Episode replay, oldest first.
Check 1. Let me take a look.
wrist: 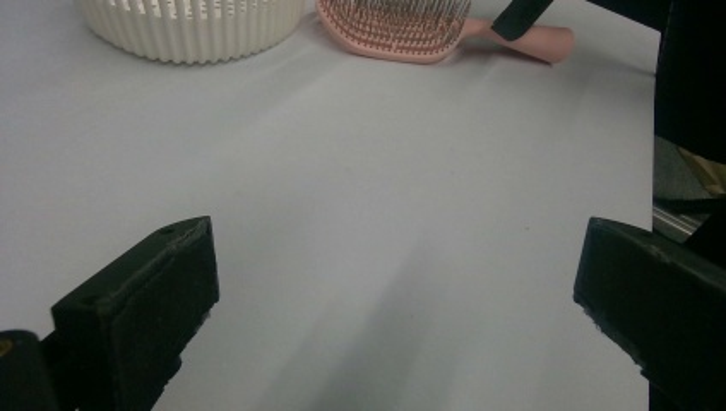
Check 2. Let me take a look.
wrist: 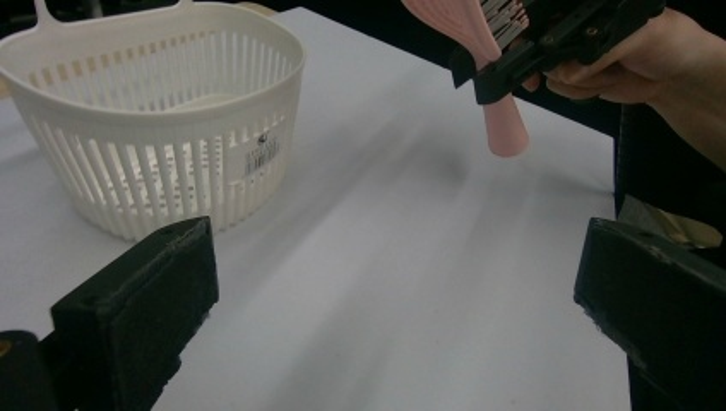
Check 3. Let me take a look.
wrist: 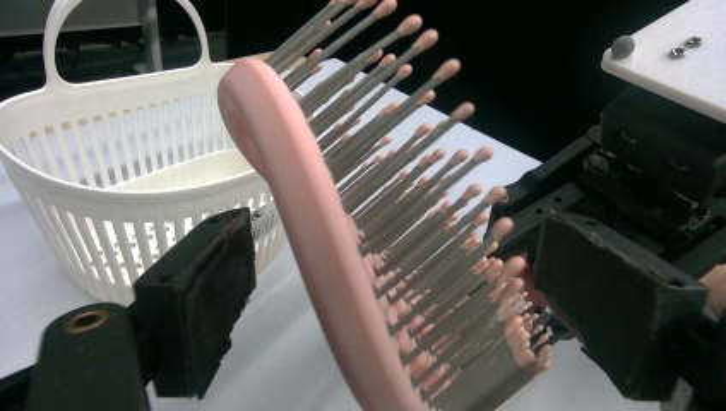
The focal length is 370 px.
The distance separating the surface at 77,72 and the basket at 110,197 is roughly 1.923 meters.
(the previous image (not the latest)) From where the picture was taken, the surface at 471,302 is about 0.259 meters away.
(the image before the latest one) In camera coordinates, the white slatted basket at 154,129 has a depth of 0.170 meters.
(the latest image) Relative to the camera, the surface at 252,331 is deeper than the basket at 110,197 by 0.077 meters.
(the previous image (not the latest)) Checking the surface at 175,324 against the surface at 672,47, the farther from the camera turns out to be the surface at 672,47.
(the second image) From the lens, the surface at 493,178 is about 0.370 meters away.
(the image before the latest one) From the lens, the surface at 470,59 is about 0.235 meters away.
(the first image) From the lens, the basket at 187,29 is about 0.211 meters away.
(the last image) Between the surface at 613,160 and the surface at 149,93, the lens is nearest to the surface at 613,160.
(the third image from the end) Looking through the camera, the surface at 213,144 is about 0.200 meters away.
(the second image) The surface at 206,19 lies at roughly 0.268 meters from the camera.
